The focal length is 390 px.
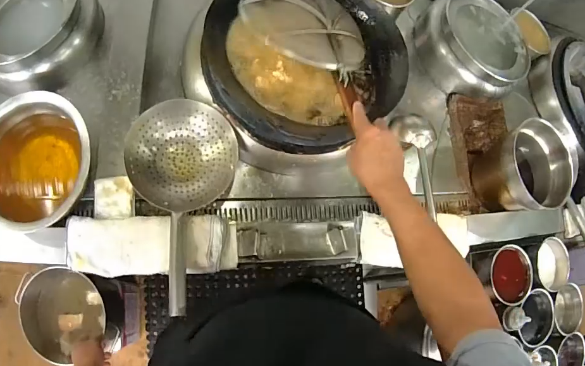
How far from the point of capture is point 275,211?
3.014ft

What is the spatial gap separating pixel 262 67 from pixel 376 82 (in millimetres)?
259

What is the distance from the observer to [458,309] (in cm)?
47.0

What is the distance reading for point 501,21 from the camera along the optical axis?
1052 millimetres

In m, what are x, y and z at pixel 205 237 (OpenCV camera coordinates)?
(-0.171, 0.108, 0.756)

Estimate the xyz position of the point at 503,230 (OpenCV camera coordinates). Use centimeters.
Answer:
(61.1, 13.9, 100.9)

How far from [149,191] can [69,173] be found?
0.745 feet

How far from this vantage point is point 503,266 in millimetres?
890

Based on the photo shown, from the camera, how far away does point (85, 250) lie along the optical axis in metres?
0.704

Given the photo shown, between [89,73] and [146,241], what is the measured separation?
507 mm

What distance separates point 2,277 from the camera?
135.2 centimetres

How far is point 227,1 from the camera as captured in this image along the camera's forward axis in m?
0.756

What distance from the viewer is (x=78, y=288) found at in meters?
0.983

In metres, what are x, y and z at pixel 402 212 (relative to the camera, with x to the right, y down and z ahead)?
(0.160, 0.042, 0.553)

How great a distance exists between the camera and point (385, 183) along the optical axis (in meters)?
0.583
